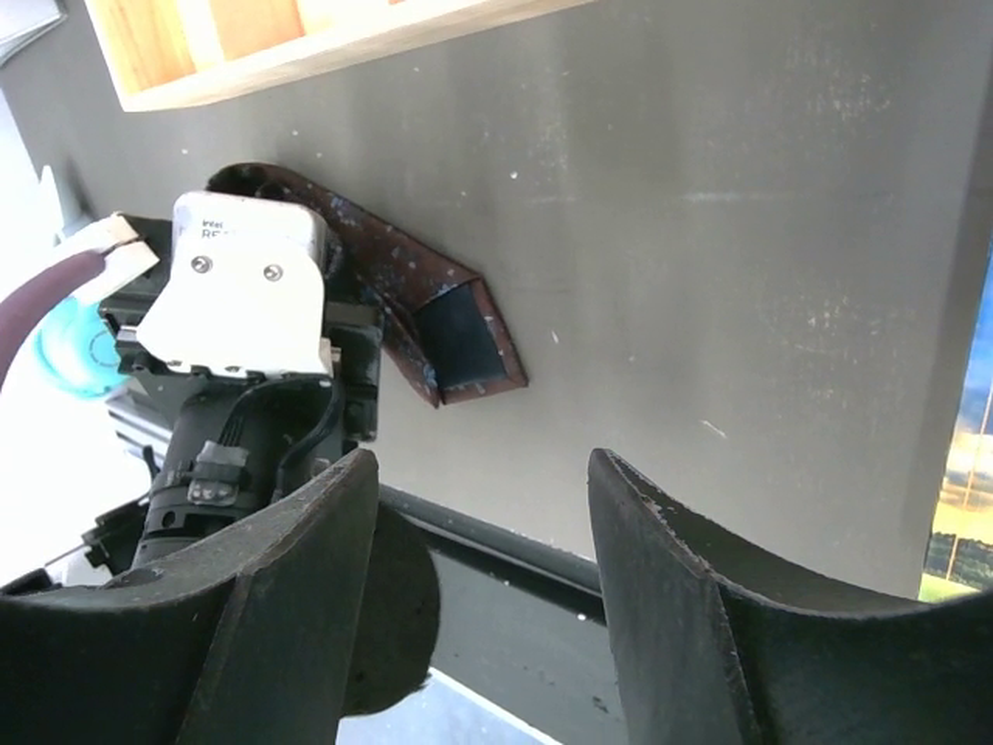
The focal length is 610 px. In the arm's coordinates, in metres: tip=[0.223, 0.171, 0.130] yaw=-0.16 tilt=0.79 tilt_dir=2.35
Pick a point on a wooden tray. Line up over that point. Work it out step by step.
Wooden tray: pixel (312, 53)
Spot straight below the gripper: (679, 327)
Gap right in the image: about -0.140 m
Gap up in the image: about 0.095 m
Image right, in the arm's axes = (cos(yaw), sin(yaw)) = (cos(-0.16), sin(-0.16)) = (0.987, -0.159)
Image up, in the arm's axes = (-sin(yaw), cos(yaw)) = (0.159, 0.987)
Move = gap right * image right + gap up * image up = -0.140 * (0.987, -0.159) + 0.095 * (0.159, 0.987) = (-0.123, 0.116) m
Target = tip + move = (0.223, 0.171) + (-0.123, 0.116) = (0.100, 0.287) m
Distance to move = sqrt((-0.123)^2 + 0.116^2) = 0.169 m
Already lined up (within 0.02 m)? 0.169 >= 0.02, so no
